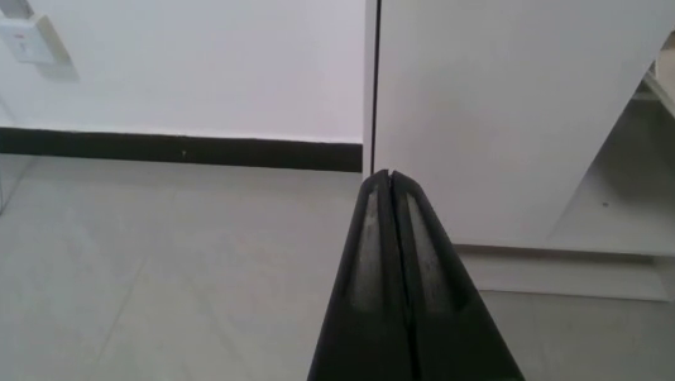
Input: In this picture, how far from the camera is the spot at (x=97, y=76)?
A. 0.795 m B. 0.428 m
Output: A
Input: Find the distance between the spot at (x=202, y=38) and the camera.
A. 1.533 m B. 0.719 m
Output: B
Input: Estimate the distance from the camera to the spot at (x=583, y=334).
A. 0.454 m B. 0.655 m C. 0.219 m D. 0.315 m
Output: B
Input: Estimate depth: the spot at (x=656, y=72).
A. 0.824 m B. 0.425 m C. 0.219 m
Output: B
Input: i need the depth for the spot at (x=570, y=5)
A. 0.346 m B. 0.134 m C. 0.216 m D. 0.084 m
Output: A
